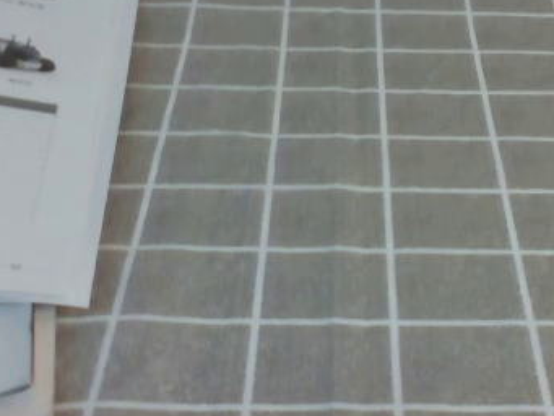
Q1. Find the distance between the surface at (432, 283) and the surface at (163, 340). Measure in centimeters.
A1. ~9.9 cm

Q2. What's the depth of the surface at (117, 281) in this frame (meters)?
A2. ~0.362 m

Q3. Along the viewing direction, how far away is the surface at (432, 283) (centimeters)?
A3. ~35.7 cm

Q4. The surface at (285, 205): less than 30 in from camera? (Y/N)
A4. Y

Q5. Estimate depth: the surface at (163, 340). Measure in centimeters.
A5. ~33.7 cm

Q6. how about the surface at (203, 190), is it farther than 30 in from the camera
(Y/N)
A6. N

